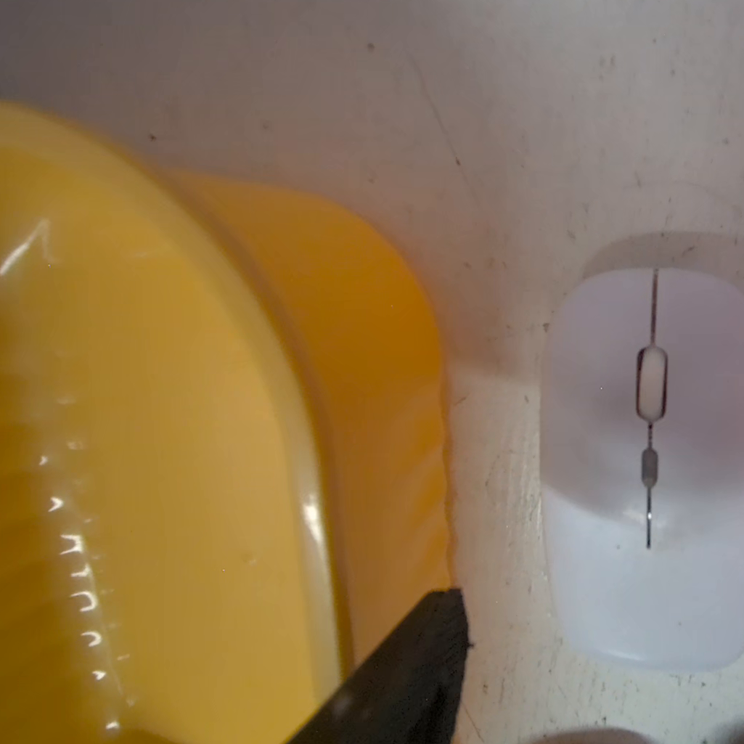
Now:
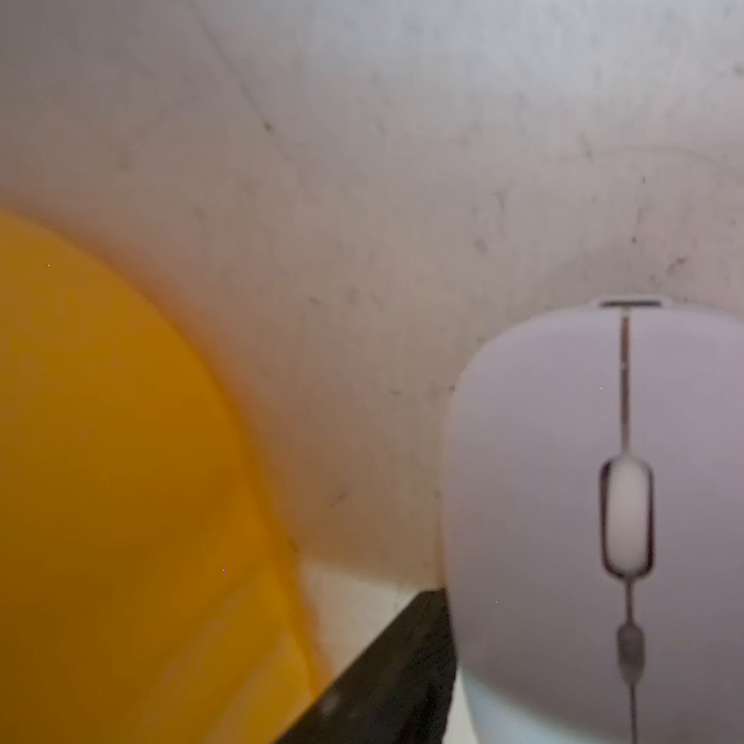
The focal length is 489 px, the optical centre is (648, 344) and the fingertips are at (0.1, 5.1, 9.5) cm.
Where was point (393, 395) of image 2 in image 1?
[508, 327]
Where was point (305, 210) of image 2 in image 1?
[471, 210]
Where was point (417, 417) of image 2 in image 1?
[520, 343]
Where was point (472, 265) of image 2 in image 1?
[565, 247]
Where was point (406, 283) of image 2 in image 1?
[524, 256]
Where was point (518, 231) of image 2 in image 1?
[594, 227]
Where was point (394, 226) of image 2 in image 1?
[522, 221]
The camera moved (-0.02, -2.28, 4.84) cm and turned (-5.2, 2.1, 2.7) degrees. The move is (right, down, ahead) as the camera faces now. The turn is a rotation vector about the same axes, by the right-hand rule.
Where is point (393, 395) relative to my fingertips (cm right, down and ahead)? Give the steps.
In image 1: (508, 327)
Lens distortion: small
Without the rotation = (508, 327) rotated by (5.2, -2.1, -2.7) degrees = (486, 289)
Parallax in y = 289 - 395 = -106 px
Pixels from centre = 289 - 344 = -55 px
Depth = (focal length * move down - pixels from centre * move ahead) / parallax = (489 * (-2.28) - (-55) * 4.84) / (-106) = (-1114.92 - (-266.2)) / (-106) = -848.72 / (-106) = 8.0 cm
Right of the camera = (x - centre x) * depth / focal length = (393 - 648) * 8.0 / 489 = -4.2 cm
Down from the camera = (y - centre y) * depth / focal length = (395 - 344) * 8.0 / 489 = 0.8 cm
Offset = (right, down, depth) - fingertips = (-4.2, 0.8, 8.0) - (0.1, 5.1, 9.5) = (-4.3, -4.3, -1.5) cm
Between the fingers? no
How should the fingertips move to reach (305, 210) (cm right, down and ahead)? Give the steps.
In image 1: (471, 210)
Lens distortion: small
Without the rotation = (471, 210) rotated by (5.2, -2.1, -2.7) degrees = (437, 168)
Parallax in x = 437 - 305 = 132 px
Pixels from centre = 437 - 648 = -211 px
Depth = (focal length * move right - pixels from centre * move ahead) / parallax = (489 * (-0.02) - (-211) * 4.84) / 132 = (-9.78 - (-1021.24)) / 132 = 1011.46 / 132 = 7.7 cm
Right of the camera = (x - centre x) * depth / focal length = (305 - 648) * 7.7 / 489 = -5.4 cm
Down from the camera = (y - centre y) * depth / focal length = (210 - 344) * 7.7 / 489 = -2.1 cm
Offset = (right, down, depth) - fingertips = (-5.4, -2.1, 7.7) - (0.1, 5.1, 9.5) = (-5.5, -7.2, -1.8) cm
Between the fingers? no
